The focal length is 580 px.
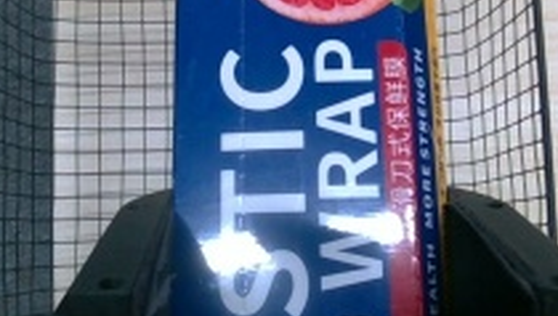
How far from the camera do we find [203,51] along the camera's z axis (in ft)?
0.320

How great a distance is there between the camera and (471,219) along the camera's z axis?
0.292 ft

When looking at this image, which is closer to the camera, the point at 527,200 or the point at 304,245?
the point at 304,245

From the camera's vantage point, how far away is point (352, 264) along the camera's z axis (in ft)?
0.291

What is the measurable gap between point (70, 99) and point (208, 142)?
29.7 cm

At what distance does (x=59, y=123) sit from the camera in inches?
14.19

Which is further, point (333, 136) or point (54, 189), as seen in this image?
point (54, 189)

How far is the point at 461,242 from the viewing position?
89 millimetres

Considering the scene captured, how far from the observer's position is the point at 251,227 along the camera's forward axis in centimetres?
9.1

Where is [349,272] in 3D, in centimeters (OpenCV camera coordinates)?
(1.1, 1.8, 8.9)

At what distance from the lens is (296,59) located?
97 millimetres

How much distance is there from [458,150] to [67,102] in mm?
253

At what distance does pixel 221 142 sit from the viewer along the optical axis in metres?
0.094

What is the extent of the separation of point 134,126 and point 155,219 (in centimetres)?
28.7

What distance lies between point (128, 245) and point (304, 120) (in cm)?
3.4

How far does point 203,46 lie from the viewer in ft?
0.321

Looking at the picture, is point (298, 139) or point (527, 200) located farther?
point (527, 200)

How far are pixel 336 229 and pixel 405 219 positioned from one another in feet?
0.036

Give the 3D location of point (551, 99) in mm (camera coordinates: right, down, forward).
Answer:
(179, -38, 391)

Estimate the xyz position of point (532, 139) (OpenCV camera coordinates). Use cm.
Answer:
(16.5, -1.2, 38.5)

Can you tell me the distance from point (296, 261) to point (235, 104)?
2.7 centimetres
